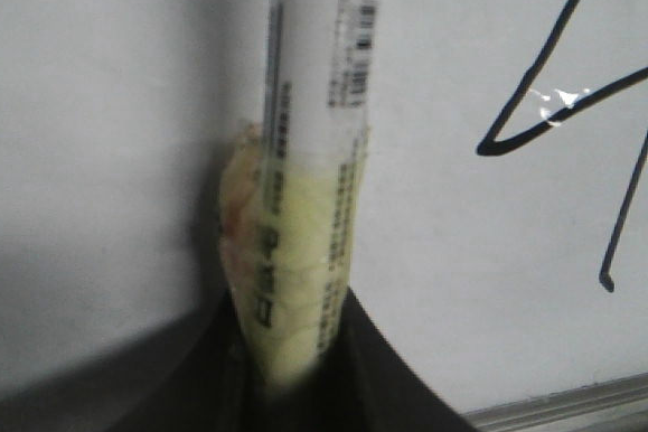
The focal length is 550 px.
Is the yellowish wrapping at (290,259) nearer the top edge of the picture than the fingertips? yes
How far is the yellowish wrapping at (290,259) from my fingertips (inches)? about 1.4 inches
